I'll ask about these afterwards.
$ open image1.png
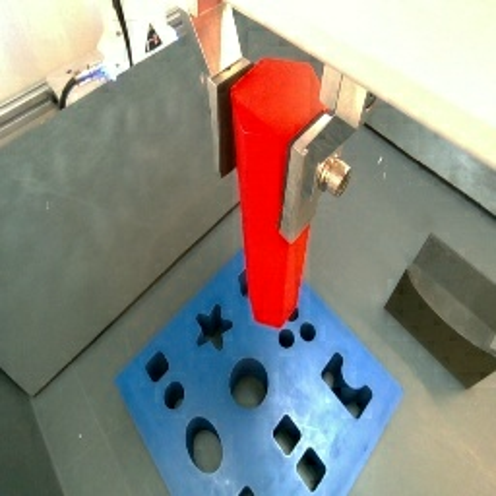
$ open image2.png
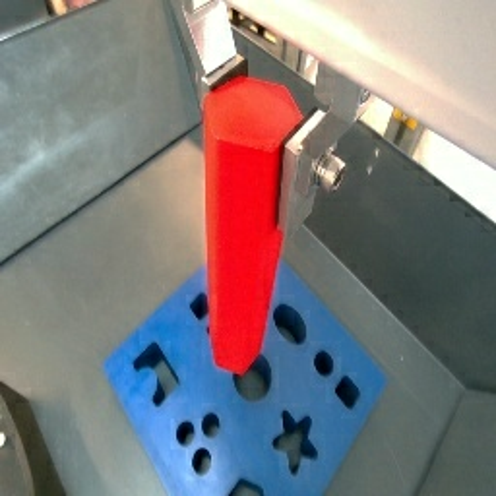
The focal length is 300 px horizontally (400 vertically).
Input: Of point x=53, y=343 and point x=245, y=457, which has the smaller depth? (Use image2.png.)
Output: point x=245, y=457
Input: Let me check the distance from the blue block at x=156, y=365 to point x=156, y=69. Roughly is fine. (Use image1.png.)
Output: about 31 centimetres
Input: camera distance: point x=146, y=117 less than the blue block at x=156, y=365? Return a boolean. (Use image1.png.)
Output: false
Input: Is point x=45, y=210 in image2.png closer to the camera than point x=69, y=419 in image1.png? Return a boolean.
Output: false
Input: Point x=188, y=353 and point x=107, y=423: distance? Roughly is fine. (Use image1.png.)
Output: about 12 centimetres
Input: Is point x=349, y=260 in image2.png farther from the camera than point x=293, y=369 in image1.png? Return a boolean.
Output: true
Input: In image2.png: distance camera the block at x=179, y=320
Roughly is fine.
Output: about 36 centimetres
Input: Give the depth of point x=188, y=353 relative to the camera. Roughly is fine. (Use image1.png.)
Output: about 35 centimetres
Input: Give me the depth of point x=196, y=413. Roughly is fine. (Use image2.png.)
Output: about 32 centimetres
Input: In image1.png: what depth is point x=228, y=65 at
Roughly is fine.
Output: about 14 centimetres
